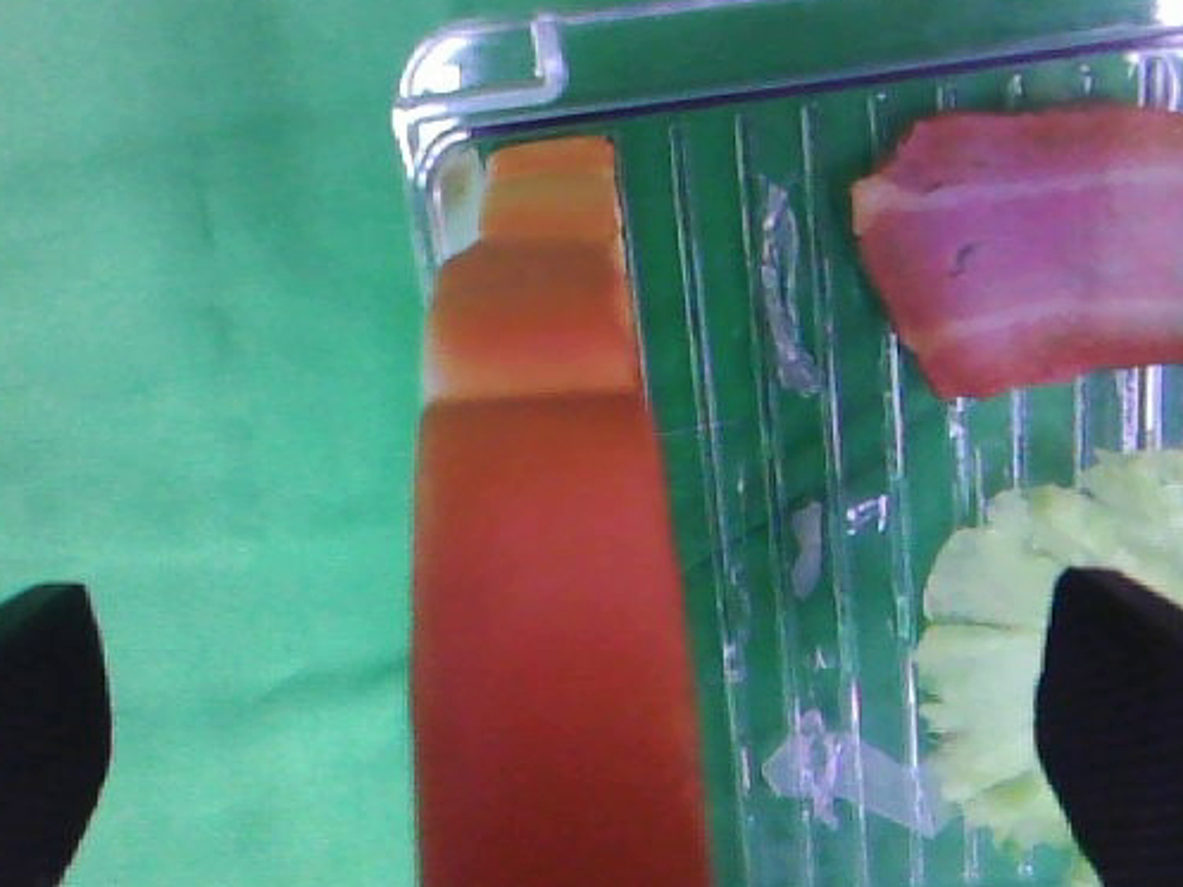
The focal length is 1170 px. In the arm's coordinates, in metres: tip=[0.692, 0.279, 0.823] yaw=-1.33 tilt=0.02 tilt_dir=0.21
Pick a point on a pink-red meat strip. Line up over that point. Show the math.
Pink-red meat strip: at (1048, 246)
Where the gripper would land: (562, 353)
Gap right in the image: about 0.081 m
Gap up in the image: about 0.022 m
Image right, in the arm's axes = (cos(yaw), sin(yaw)) = (cos(-1.33), sin(-1.33)) = (0.238, -0.971)
Image up, in the arm's axes = (-sin(yaw), cos(yaw)) = (0.971, 0.238)
Move = gap right * image right + gap up * image up = 0.081 * (0.238, -0.971) + 0.022 * (0.971, 0.238) = (0.041, -0.073) m
Goal = tip + move = (0.692, 0.279) + (0.041, -0.073) = (0.733, 0.206) m
Distance to move = sqrt(0.041^2 + (-0.073)^2) = 0.084 m
Lined up before moving (within 0.02 m)? 0.084 >= 0.02, so no
